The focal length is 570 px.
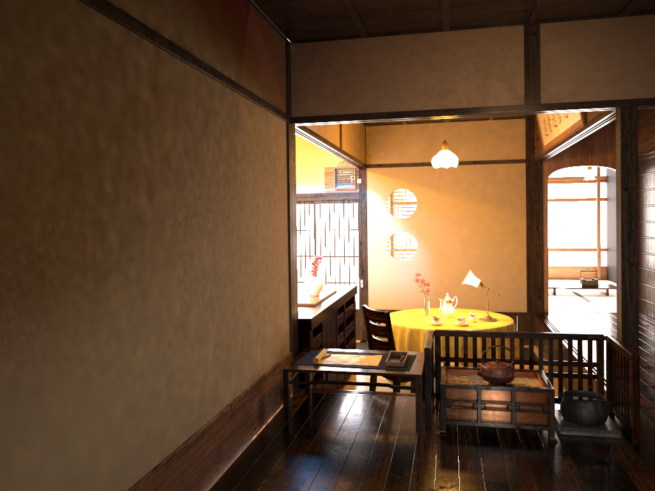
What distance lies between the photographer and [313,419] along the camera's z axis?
3658mm

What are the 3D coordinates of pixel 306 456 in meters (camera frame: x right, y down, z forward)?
(-0.11, 1.24, 3.08)

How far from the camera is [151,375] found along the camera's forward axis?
7.34ft

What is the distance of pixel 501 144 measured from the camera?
25.0ft

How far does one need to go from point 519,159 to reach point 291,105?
439 cm

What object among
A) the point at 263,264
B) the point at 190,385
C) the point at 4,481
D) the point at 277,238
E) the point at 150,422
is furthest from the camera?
the point at 277,238

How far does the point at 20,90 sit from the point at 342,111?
9.12ft

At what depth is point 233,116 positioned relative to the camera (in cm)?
312

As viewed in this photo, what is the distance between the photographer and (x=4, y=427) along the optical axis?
58.9 inches

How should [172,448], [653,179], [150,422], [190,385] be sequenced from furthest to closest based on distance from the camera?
[653,179] → [190,385] → [172,448] → [150,422]

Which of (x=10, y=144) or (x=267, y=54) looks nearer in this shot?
(x=10, y=144)

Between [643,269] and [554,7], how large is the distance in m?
4.64

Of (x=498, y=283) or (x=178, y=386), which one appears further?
(x=498, y=283)

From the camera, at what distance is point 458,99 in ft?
13.0

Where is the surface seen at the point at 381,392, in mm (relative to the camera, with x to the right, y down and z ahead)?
(399, 1211, 4189)

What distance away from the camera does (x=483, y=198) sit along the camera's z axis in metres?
7.69

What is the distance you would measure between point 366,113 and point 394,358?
1737 millimetres

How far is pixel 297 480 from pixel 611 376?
7.15 ft

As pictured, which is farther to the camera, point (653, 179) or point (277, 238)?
point (653, 179)

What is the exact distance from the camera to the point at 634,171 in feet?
12.2

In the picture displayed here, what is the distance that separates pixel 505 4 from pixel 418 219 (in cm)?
455

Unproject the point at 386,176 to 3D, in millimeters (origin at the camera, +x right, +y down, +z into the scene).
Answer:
(830, -734, 7954)

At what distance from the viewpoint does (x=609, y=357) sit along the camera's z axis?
145 inches
